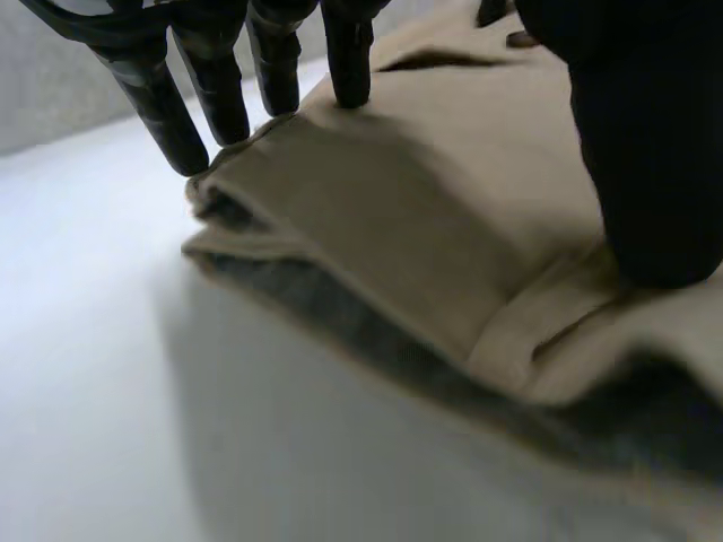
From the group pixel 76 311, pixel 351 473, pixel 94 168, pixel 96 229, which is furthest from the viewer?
pixel 94 168

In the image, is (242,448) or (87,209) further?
(87,209)

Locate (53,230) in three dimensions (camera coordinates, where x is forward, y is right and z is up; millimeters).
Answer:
(396, -279, 40)

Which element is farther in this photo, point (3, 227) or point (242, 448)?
point (3, 227)

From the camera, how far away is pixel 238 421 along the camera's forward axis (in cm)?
23.9

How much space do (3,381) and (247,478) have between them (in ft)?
0.598

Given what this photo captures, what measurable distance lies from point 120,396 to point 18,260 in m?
0.202

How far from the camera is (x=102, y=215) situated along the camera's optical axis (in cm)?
40.9

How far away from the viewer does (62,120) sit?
0.551 m

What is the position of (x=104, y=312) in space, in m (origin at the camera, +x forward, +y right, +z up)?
(0.314, -0.184, -0.027)

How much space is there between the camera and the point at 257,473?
0.217 metres

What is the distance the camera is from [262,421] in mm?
237

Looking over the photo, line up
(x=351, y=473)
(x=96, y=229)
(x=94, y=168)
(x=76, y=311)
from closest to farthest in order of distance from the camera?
(x=351, y=473), (x=76, y=311), (x=96, y=229), (x=94, y=168)

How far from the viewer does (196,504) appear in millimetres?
210

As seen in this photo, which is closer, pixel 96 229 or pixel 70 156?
pixel 96 229

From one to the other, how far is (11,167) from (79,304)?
297 mm

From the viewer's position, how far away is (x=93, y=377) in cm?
27.2

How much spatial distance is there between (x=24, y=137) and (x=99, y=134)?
8.8 centimetres

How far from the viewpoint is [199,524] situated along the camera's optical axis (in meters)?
0.203

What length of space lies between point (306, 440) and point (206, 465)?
0.171ft

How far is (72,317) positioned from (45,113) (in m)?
0.371

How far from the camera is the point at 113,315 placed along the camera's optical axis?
311mm

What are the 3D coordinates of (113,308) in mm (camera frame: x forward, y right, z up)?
(315, -178, -24)
